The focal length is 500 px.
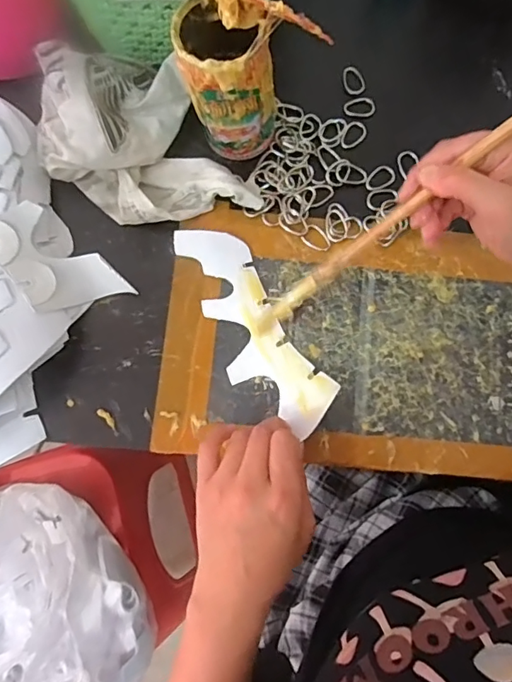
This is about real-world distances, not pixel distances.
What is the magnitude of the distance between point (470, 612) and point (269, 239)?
310 mm

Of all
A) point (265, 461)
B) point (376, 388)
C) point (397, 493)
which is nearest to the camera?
point (265, 461)

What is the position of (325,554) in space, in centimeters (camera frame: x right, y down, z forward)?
(6.9, 20.9, 49.6)

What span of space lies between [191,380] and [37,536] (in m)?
0.34

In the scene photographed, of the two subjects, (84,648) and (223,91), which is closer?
(223,91)

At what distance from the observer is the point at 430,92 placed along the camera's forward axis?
22.09 inches

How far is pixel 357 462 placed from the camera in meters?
0.40

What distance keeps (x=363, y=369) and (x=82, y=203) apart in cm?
29.0

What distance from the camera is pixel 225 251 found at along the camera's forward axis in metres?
0.43

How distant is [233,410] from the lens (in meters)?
0.41

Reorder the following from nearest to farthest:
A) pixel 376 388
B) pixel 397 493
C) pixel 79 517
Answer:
pixel 376 388 → pixel 397 493 → pixel 79 517

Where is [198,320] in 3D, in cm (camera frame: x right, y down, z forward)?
(-4.7, -1.8, 43.1)

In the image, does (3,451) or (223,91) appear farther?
(3,451)

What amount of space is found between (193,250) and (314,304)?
11.3 centimetres

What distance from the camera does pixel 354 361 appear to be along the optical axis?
416 millimetres

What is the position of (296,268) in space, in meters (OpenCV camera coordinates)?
(0.037, -0.063, 0.433)

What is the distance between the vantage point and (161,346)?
1.408 ft

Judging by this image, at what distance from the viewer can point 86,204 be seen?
459 millimetres

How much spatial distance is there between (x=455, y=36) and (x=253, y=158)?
0.923 feet

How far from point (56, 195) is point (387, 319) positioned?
0.32 meters

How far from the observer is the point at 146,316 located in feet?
1.42

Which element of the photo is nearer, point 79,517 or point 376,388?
point 376,388

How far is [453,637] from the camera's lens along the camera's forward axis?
0.25 metres
